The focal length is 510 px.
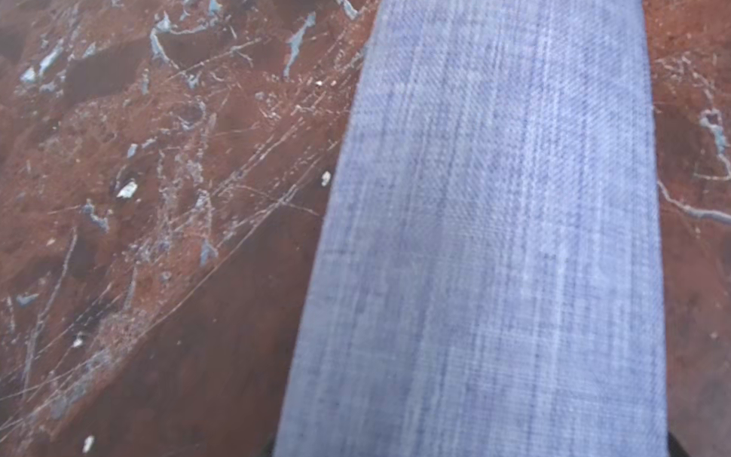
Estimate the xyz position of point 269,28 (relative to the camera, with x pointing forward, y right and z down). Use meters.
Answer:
(0.169, -0.030, -0.062)

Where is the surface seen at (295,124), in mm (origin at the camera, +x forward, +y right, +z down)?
(154, -19, -29)

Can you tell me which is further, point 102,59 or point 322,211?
point 102,59

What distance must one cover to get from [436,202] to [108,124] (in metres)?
0.14

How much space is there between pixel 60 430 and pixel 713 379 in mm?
159

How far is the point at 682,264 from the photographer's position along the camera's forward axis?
0.10m

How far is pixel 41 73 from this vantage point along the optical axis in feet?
0.68

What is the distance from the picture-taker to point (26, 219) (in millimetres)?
186

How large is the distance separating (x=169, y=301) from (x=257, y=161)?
0.04 meters

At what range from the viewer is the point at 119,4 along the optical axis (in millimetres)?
202

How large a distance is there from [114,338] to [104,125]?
2.68 inches

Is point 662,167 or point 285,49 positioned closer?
point 662,167

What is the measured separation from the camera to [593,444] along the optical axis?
0.241 feet

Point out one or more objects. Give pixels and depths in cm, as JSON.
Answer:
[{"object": "eyeglass case", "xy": [492, 189], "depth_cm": 8.4}]

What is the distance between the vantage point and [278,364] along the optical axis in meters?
0.14

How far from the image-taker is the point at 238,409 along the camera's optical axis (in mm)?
136

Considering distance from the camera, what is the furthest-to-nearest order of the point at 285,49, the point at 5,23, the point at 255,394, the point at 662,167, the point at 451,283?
1. the point at 5,23
2. the point at 285,49
3. the point at 255,394
4. the point at 662,167
5. the point at 451,283

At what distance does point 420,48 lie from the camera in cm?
9.7
